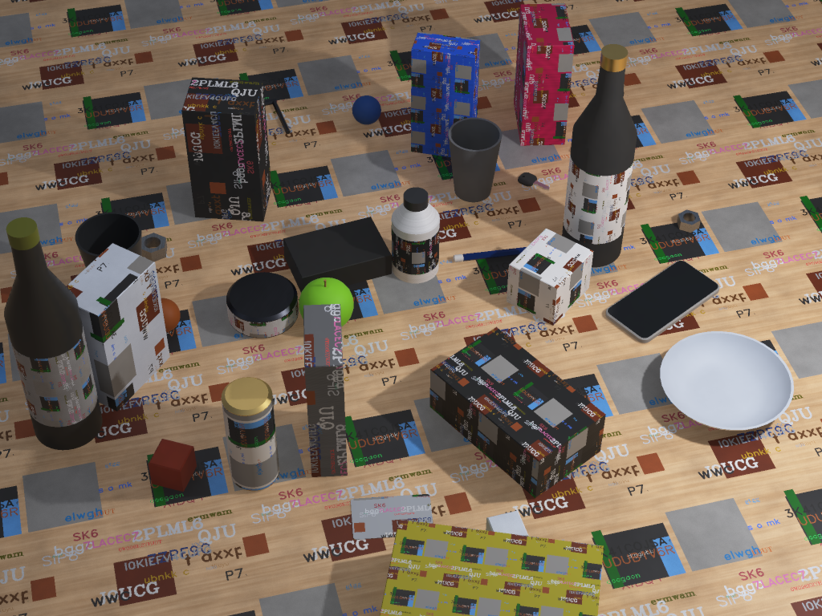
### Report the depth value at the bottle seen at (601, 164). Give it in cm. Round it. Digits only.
180

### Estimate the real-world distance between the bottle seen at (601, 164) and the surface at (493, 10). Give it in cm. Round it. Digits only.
59

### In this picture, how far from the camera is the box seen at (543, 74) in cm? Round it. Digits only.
200

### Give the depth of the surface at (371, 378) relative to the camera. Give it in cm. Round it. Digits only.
179

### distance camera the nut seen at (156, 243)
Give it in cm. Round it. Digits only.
194

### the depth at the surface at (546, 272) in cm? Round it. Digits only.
182

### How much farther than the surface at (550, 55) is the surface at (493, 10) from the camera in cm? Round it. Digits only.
33

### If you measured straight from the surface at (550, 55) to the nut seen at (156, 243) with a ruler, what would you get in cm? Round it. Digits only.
56

